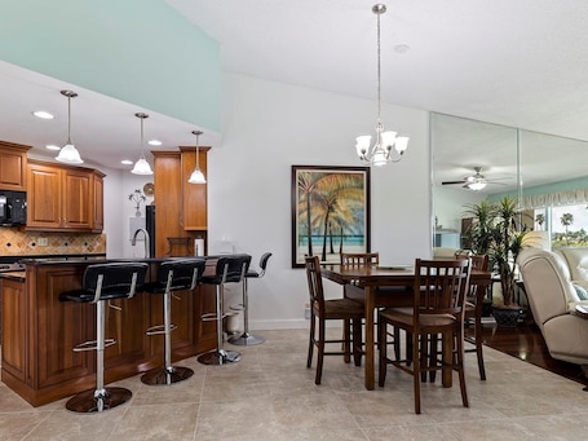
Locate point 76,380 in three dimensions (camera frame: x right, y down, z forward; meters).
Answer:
(-1.62, 1.19, 2.49)

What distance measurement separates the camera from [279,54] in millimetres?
4051

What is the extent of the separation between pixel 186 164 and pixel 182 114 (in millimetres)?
1121

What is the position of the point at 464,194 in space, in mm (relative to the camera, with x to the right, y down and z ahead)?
(2382, -345, 5331)

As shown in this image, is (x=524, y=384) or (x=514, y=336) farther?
(x=514, y=336)

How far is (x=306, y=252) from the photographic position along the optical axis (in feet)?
15.3

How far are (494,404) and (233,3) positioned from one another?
3.72 meters

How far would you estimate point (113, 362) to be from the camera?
2724mm

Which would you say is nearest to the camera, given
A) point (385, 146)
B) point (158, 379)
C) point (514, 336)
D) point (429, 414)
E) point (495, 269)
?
point (429, 414)

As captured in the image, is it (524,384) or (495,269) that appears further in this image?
(495,269)

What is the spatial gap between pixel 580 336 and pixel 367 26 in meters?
3.22

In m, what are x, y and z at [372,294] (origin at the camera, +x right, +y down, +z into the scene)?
(0.56, 0.54, 2.63)

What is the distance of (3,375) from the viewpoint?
2.57m

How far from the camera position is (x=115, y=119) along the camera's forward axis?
10.9 feet

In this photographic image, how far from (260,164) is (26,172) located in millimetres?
2919

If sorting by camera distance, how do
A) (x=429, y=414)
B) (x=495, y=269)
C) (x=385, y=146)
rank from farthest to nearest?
(x=495, y=269), (x=385, y=146), (x=429, y=414)

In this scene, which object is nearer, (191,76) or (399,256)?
(191,76)

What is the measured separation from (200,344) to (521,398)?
2.70 m

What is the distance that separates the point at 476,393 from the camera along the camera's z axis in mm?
2641

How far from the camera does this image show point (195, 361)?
3.24 m

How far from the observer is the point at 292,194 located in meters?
4.69

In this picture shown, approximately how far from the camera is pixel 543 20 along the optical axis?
10.2 feet

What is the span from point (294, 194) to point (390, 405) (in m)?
2.85
